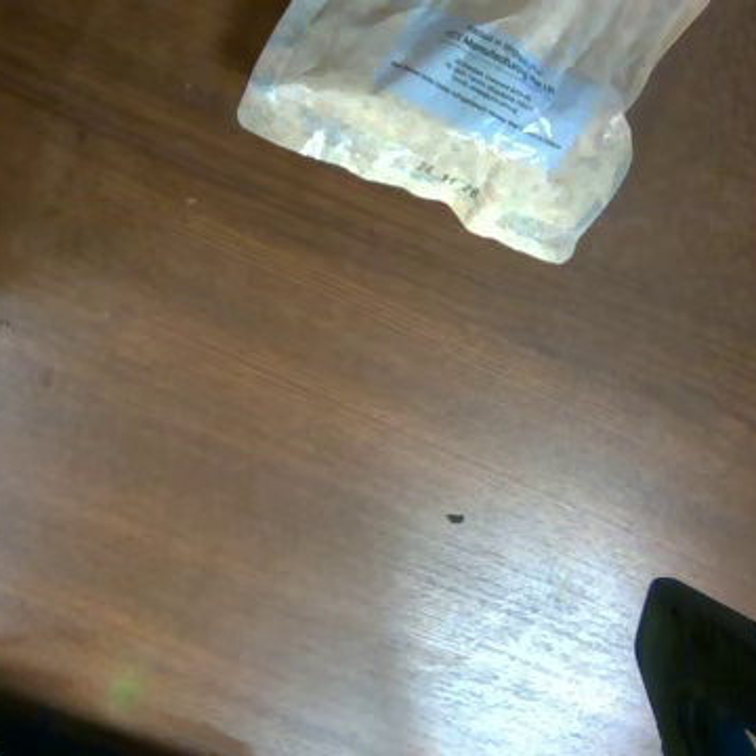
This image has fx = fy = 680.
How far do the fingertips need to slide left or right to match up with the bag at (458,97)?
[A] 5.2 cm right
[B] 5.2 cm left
[A] 5.2 cm right
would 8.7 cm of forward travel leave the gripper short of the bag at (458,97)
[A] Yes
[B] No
[A] Yes
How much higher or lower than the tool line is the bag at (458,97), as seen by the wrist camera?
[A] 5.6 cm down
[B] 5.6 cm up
[B] 5.6 cm up
